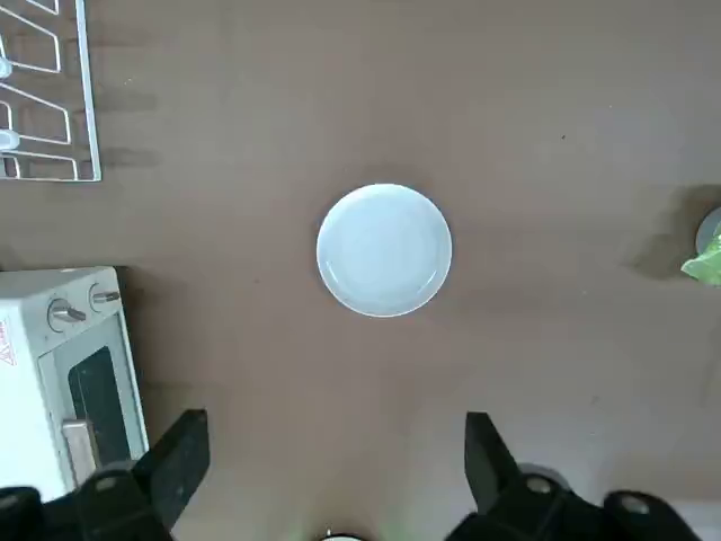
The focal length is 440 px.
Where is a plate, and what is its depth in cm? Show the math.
Location: (384, 248)
Edge pixels: (317, 250), (451, 250)
Apparent span = 451 - 317 = 134 px
Real span ~ 18.3 cm
Depth = focal length * real span / apparent span = 440 * 18.3 / 134 = 60.1 cm
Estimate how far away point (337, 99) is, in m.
0.57
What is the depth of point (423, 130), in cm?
58.2
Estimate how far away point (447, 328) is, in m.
0.64
